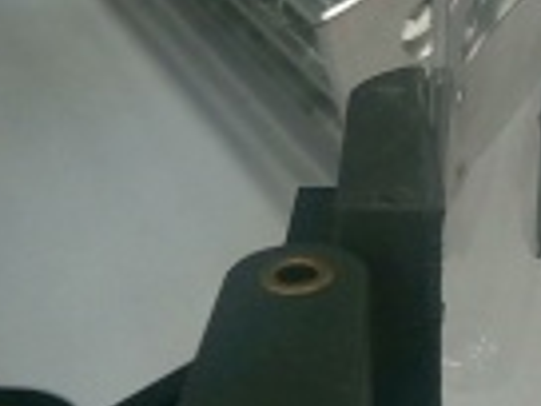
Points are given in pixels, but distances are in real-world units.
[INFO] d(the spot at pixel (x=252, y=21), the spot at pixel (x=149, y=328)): 3.5 inches
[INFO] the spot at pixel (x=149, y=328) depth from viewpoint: 9.6 inches
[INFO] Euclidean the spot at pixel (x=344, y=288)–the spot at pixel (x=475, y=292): 1.1 inches
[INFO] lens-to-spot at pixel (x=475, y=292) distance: 3.8 inches
